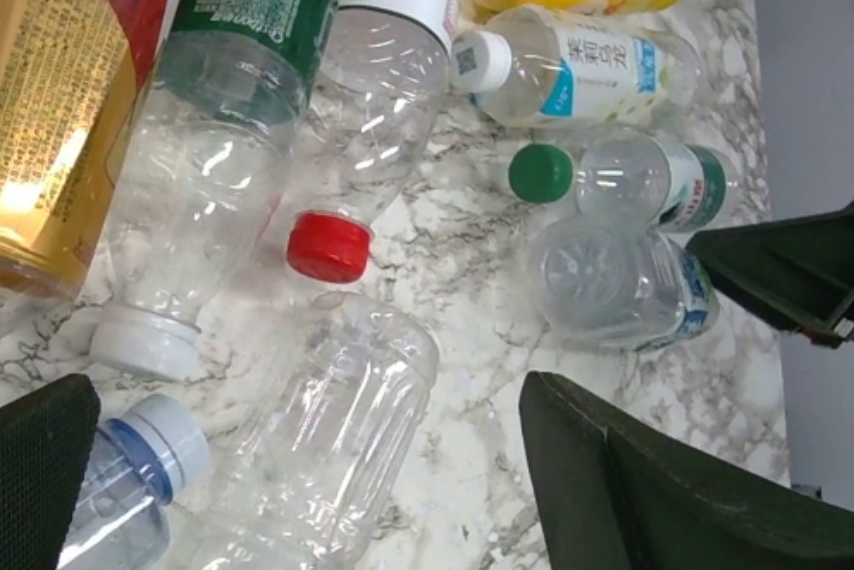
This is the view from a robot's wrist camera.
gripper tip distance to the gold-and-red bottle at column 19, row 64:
4.5 in
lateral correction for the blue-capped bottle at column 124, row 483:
Left
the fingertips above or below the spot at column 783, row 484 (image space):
Above
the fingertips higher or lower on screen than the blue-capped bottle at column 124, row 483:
Higher
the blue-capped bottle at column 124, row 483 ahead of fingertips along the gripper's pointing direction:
0.7 in
